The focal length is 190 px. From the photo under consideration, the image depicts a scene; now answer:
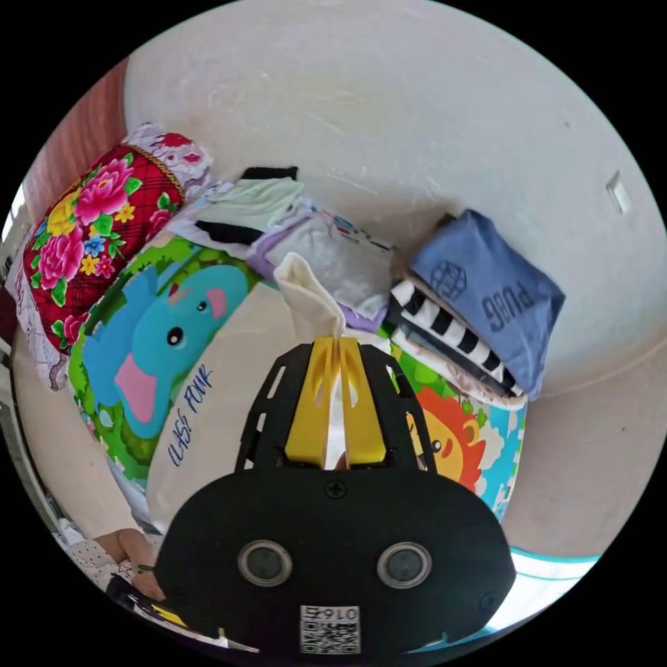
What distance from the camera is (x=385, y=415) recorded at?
0.070 metres

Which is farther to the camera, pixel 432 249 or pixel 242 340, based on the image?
pixel 242 340

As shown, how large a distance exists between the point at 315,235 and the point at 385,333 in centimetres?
40.3

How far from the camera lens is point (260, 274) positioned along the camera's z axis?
1.829 ft

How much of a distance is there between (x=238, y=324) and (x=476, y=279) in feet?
1.981

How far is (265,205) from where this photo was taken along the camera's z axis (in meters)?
0.555

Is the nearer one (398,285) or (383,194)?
(398,285)

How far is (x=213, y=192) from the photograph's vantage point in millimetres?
622

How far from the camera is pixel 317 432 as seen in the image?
0.066 m

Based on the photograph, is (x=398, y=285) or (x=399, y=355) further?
(x=399, y=355)

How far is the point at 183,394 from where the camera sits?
15.53 inches

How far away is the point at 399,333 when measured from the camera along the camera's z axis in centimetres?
54.7

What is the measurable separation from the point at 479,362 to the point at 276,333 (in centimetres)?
52.6

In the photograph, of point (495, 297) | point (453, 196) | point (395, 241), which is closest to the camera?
point (495, 297)

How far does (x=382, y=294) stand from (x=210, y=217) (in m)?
0.679

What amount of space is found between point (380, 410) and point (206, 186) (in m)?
1.179

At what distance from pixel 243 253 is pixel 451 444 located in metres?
0.886

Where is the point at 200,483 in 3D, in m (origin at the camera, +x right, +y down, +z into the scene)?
(-0.302, 0.317, 0.301)

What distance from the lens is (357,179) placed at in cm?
56.6

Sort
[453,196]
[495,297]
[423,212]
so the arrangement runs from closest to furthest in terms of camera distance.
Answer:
[495,297], [453,196], [423,212]

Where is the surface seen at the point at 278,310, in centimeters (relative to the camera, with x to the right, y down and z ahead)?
(-15.9, -8.4, 52.6)

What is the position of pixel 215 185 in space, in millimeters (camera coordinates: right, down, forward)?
(-600, -772, 679)

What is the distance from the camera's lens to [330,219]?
683mm
